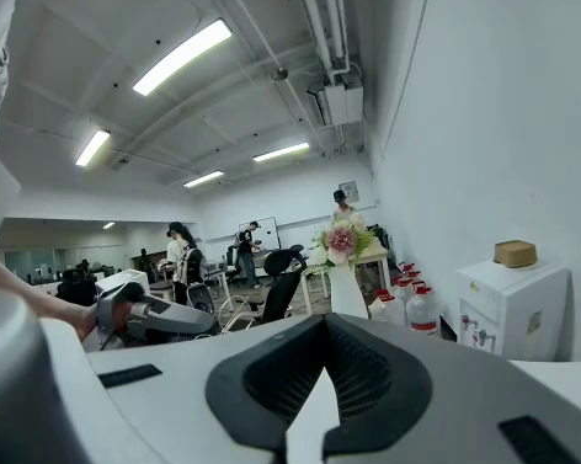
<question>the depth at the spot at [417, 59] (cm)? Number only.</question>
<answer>78</answer>
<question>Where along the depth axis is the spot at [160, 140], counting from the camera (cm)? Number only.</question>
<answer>351</answer>
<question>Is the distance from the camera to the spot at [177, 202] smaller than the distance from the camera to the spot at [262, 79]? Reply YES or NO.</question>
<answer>NO.</answer>
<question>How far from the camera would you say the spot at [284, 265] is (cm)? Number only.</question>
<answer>116</answer>
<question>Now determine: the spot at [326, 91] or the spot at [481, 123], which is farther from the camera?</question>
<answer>spot at [326, 91]</answer>
